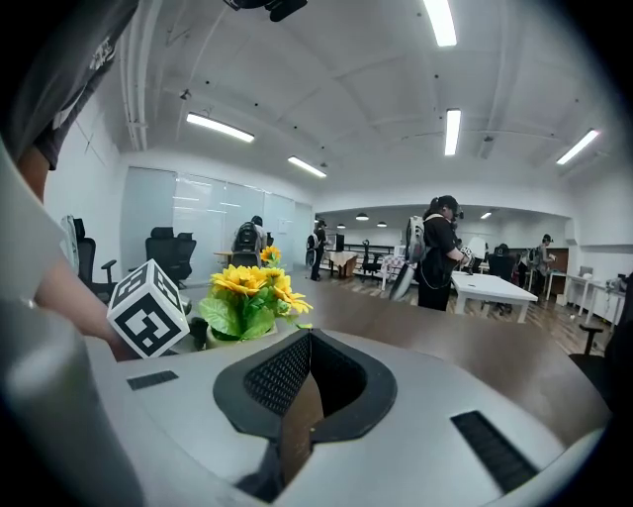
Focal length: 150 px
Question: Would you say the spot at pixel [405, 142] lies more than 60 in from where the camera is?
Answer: yes

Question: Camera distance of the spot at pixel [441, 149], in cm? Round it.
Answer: Roughly 260 cm from the viewpoint.

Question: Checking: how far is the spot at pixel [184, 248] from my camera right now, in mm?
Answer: Around 2051 mm.

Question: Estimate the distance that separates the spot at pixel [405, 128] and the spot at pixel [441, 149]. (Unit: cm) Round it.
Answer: I'd say 111 cm.

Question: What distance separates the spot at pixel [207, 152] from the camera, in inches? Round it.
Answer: About 103 in.

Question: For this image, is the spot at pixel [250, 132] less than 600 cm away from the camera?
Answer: yes

